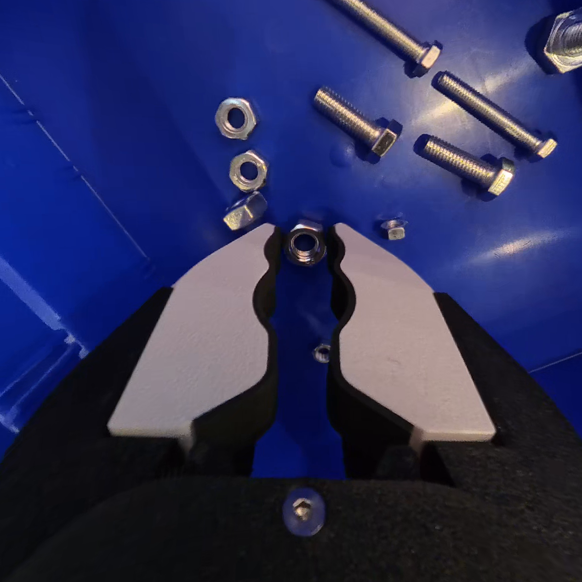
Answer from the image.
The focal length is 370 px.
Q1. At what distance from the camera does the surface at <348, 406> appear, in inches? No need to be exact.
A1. About 3 in.

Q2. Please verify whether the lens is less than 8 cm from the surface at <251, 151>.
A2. no

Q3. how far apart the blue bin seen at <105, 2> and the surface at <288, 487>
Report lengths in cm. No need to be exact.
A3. It's about 15 cm.

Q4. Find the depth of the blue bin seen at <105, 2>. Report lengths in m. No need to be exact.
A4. About 0.11 m from the camera.

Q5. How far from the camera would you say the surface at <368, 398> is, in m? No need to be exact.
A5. Around 0.07 m.

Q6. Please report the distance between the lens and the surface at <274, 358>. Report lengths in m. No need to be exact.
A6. I'd estimate 0.08 m.

